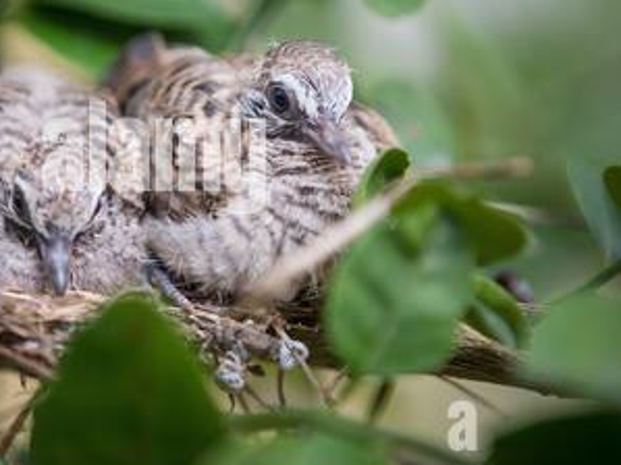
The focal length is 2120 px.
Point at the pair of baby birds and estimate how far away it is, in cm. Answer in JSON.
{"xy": [111, 171], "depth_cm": 59.8}
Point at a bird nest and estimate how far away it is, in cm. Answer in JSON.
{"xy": [59, 316], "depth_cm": 52.8}
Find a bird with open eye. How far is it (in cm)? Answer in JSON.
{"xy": [283, 158], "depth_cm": 58.4}
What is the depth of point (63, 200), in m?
0.58
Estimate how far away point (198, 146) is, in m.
0.58
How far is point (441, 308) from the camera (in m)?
0.44
